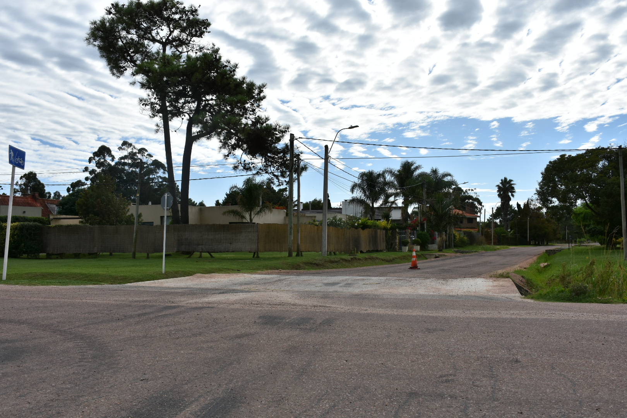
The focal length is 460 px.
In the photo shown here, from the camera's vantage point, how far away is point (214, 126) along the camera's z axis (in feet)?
98.1

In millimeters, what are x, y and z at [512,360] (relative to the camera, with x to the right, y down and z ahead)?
(2009, 1532, 4664)

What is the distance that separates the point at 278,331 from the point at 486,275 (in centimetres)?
1320

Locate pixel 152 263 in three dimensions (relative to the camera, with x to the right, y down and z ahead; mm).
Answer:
(-7201, 2452, 20656)

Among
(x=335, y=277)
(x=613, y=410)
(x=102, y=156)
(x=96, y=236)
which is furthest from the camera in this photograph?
(x=102, y=156)

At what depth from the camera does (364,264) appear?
1069 inches

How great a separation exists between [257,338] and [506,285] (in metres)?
9.98

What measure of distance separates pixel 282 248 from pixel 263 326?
68.3 feet

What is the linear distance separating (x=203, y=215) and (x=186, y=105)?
18115mm

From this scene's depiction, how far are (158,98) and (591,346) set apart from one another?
29.2m

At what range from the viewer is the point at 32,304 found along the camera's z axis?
27.5 feet

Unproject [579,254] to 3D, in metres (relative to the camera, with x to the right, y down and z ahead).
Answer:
(18.26, 3.12, 31.61)

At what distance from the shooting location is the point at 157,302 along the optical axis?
8953 millimetres

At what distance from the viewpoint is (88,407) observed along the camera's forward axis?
343 cm

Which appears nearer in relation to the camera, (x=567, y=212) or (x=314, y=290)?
(x=314, y=290)

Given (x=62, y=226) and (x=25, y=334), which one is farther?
(x=62, y=226)

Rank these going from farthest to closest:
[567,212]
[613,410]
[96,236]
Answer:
1. [567,212]
2. [96,236]
3. [613,410]

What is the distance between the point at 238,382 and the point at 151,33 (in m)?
31.8

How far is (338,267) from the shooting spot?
2459 cm

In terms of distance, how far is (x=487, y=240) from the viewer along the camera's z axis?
78000 millimetres

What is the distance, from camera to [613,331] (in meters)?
6.02

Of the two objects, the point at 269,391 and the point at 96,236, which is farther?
the point at 96,236

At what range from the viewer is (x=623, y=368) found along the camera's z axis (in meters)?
4.35
